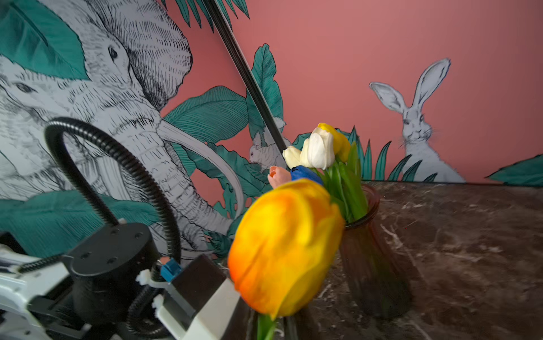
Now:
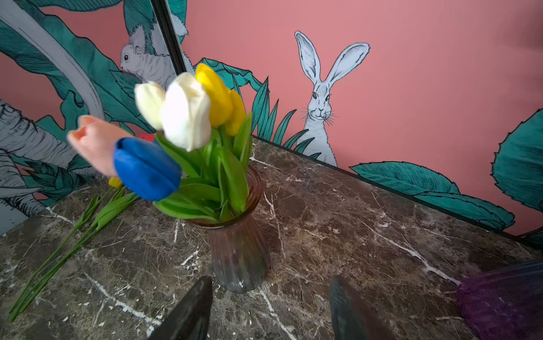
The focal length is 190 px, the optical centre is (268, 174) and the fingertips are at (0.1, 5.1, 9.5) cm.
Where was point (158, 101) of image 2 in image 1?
[296, 155]
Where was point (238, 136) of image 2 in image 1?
[349, 160]
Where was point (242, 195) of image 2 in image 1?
[361, 203]
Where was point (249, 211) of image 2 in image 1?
[370, 215]
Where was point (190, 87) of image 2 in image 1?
[319, 132]
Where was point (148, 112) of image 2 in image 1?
[292, 162]
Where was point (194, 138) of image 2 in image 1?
[327, 159]
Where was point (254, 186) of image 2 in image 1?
[371, 198]
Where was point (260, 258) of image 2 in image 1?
[399, 283]
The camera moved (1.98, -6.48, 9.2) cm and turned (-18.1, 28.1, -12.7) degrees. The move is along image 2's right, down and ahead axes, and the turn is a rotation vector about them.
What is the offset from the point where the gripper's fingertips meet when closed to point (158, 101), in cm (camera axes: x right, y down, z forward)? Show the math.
Same point in image 1: (296, 155)
Lens distortion: small
Without the rotation = (296, 155) rotated by (18.1, -28.1, 12.7) degrees = (210, 83)
Shift in x = 210 - 158 = 52 px
Pixels from centre = 210 - 268 = -58 px
Depth = (focal length * move right - pixels from centre * move ahead) / shift = (190 * 1.98 - (-58) * 9.2) / 52 = (376.2 - (-533.6)) / 52 = 909.8 / 52 = 17.5 cm
Right of the camera: about -10.2 cm
Down from the camera: about -6.3 cm
From the fingertips = (right, down, depth) - fingertips = (-10.2, -6.3, 17.5) - (0.1, 5.1, 9.5) = (-10.3, -11.4, 8.0) cm
Between the fingers? no
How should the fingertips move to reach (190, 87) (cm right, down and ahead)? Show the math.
Same point in image 1: (319, 132)
Lens distortion: small
Without the rotation = (319, 132) rotated by (18.1, -28.1, 12.7) degrees = (241, 66)
Shift in x = 241 - 190 = 51 px
Pixels from centre = 241 - 268 = -27 px
Depth = (focal length * move right - pixels from centre * move ahead) / shift = (190 * 1.98 - (-27) * 9.2) / 51 = (376.2 - (-248.4)) / 51 = 624.6 / 51 = 12.2 cm
Right of the camera: about -5.1 cm
Down from the camera: about -5.2 cm
From the fingertips = (right, down, depth) - fingertips = (-5.1, -5.2, 12.2) - (0.1, 5.1, 9.5) = (-5.2, -10.3, 2.7) cm
Between the fingers? no
